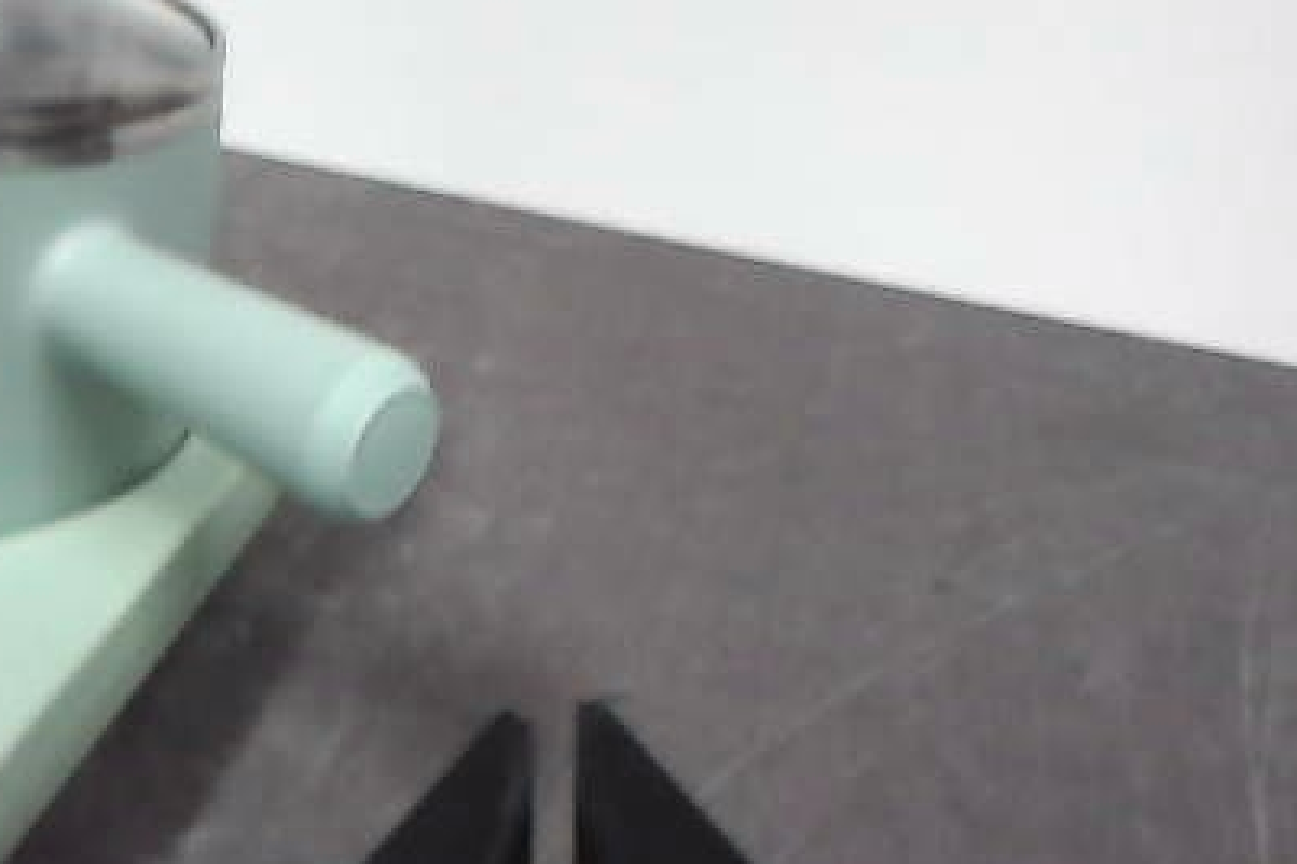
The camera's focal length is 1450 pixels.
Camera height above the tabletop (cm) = 23
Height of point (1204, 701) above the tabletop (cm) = 0
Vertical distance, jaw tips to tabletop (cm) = 15
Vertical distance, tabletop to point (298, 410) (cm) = 12
